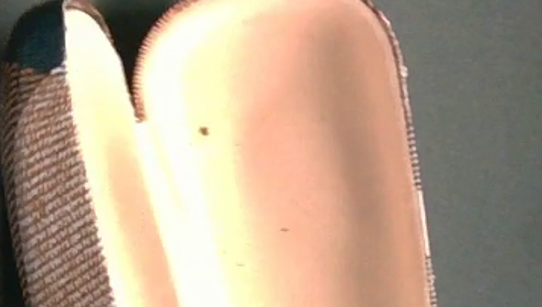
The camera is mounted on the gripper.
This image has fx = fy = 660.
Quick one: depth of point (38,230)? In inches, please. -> About 3.5 inches.
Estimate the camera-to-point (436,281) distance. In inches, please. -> About 8.8 inches.
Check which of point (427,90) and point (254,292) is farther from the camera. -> Point (427,90).
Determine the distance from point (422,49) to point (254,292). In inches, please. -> About 3.9 inches.
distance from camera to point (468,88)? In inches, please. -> About 8.9 inches.
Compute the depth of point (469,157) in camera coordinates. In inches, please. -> About 9.0 inches.
